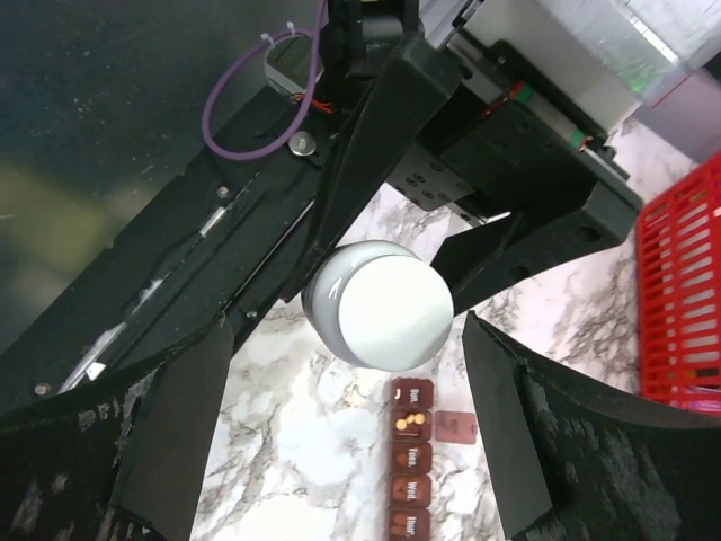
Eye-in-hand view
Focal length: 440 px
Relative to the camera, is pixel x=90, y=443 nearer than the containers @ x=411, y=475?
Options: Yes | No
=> Yes
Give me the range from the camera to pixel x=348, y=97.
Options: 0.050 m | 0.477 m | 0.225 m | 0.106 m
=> 0.477 m
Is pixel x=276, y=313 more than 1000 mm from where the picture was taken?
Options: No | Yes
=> No
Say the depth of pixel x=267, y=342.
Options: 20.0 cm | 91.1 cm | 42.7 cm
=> 42.7 cm
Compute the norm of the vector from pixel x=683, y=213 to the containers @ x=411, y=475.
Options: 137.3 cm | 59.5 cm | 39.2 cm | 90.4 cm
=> 39.2 cm
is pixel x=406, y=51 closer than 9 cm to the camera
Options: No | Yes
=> No
